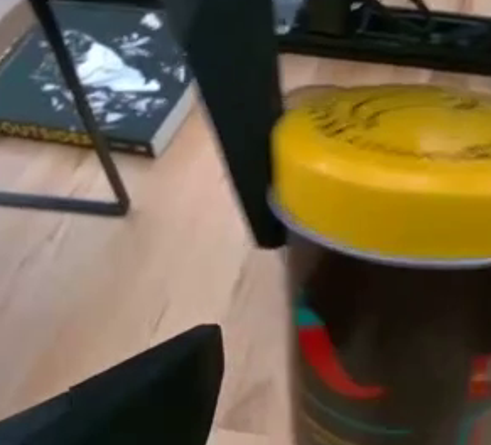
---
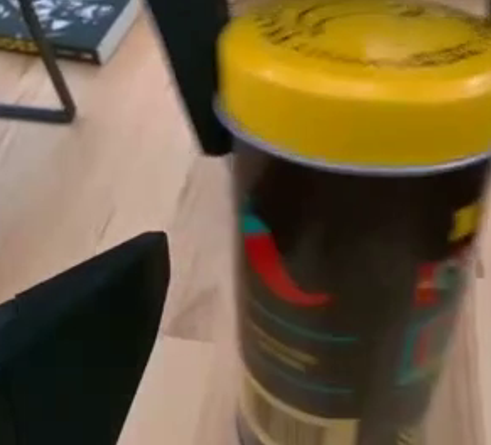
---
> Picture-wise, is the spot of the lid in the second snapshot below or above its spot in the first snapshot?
above
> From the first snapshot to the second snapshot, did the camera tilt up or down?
down
